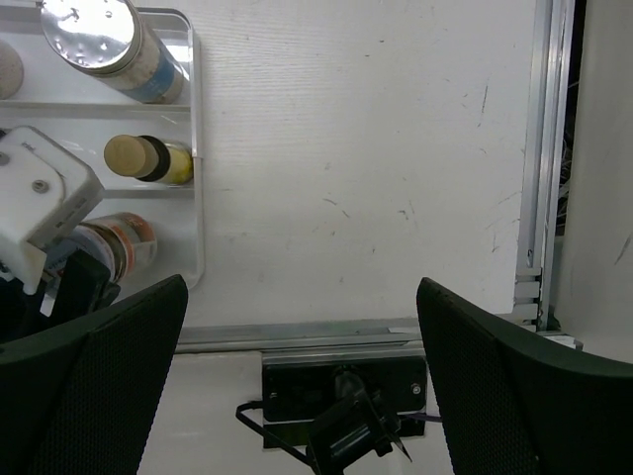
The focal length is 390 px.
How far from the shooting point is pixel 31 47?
14.71 inches

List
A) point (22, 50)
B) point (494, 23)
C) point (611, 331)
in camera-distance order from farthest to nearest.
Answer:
point (611, 331)
point (494, 23)
point (22, 50)

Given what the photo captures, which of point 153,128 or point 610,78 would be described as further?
point 610,78

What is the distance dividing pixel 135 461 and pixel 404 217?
1.250ft

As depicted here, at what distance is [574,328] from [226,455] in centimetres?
47.5

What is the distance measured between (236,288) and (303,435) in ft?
0.671

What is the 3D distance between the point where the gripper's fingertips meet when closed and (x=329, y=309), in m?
0.314

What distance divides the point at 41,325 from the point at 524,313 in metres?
0.514

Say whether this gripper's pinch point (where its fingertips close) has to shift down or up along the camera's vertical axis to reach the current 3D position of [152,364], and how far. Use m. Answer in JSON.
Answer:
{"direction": "down", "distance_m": 0.021}

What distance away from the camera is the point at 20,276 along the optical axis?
174mm

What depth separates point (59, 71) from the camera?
1.246ft

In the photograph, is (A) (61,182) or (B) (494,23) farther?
(B) (494,23)

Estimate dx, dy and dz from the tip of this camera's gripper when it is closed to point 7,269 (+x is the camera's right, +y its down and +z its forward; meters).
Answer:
(-0.138, -0.004, 0.029)

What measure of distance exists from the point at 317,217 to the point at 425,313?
30.6 centimetres

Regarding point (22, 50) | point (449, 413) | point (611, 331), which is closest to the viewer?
point (449, 413)

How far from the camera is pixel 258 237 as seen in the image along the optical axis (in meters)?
0.434

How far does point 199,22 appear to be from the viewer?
392 millimetres

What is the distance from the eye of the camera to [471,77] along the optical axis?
1.407 ft

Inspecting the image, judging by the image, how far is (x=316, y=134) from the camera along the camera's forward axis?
1.385ft

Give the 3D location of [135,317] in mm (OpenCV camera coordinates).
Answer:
(-52, 21, 110)

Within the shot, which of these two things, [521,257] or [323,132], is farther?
[521,257]

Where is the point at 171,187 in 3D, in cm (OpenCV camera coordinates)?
(-15.4, -5.9, 40.9)

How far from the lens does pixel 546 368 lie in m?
0.068

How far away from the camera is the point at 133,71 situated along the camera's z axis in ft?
0.910

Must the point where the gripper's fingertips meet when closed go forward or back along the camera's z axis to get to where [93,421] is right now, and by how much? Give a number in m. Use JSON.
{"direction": "back", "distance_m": 0.060}

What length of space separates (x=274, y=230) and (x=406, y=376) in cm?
24.3

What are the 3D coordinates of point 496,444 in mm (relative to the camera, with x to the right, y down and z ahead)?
(40, 45, 85)
